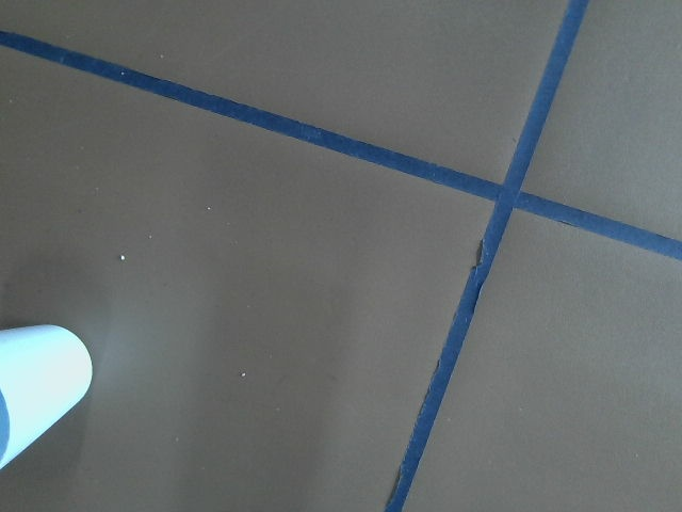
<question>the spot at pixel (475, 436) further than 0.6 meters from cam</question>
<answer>No</answer>
